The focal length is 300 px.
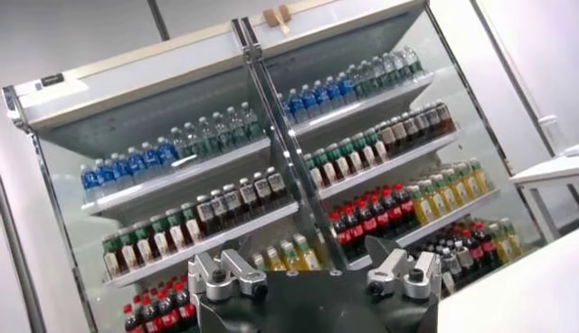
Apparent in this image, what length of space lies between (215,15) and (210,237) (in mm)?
1666

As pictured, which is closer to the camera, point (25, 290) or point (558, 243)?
point (558, 243)

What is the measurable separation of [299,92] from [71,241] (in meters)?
1.180

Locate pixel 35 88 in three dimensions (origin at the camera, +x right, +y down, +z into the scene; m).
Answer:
(-0.998, -0.315, 1.144)

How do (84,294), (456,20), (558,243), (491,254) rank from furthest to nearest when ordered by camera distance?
(456,20), (491,254), (84,294), (558,243)

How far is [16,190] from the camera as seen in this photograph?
1702mm

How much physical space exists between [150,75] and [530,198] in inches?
67.41

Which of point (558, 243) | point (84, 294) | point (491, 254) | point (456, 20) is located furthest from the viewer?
point (456, 20)

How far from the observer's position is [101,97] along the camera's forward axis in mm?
1176

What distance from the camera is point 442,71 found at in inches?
59.63

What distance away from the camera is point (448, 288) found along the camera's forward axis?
1.350 meters

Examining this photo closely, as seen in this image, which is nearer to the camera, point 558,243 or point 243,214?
point 558,243

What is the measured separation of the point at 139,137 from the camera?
1.534 m

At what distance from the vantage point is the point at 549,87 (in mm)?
2399

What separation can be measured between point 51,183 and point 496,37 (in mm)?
2930

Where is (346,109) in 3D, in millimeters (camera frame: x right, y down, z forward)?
(274, -302, 1490)

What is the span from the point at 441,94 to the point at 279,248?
3.859 feet

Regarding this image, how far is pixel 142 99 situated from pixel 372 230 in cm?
118.9

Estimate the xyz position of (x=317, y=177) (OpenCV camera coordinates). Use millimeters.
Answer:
(122, 40, 1407)

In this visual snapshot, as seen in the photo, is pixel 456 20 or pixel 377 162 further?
pixel 456 20

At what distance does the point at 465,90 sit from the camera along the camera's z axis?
1.449 metres

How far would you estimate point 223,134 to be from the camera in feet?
4.534

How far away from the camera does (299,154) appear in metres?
1.282
